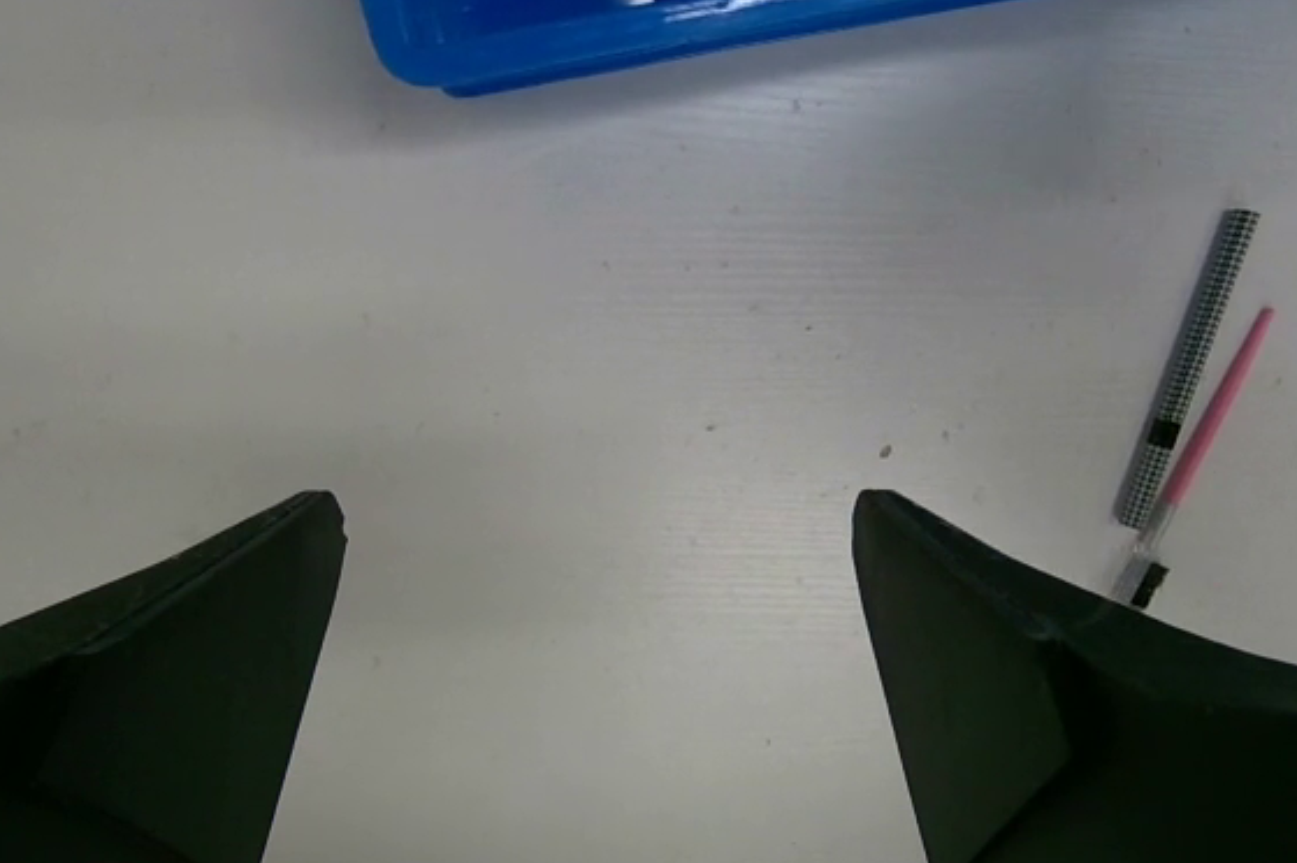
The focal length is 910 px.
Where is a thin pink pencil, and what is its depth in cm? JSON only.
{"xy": [1219, 404], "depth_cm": 35.8}
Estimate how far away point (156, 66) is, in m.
0.31
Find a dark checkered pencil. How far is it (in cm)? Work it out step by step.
Location: (1189, 363)
Edge pixels: (1128, 525), (1243, 211)
Span in pixels = √((1243 - 1128)² + (525 - 211)²) = 334 px
Physical span ≈ 12.9 cm
Distance from the camera = focal length · physical span / span in pixels = 910 · 12.9 / 334 = 35.1 cm
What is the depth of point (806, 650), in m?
0.38
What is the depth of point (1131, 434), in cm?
36.2
